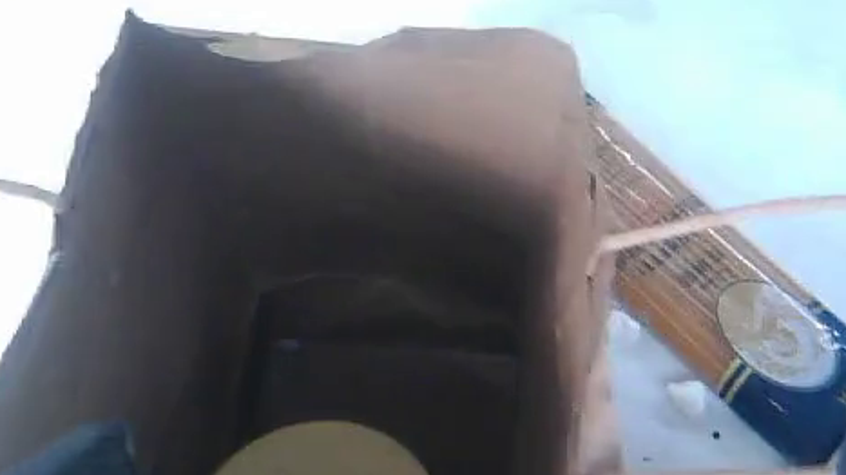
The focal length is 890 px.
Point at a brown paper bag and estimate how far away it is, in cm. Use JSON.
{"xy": [308, 232], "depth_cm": 40.4}
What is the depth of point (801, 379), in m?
0.470
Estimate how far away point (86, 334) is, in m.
0.259
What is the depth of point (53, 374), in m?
0.239
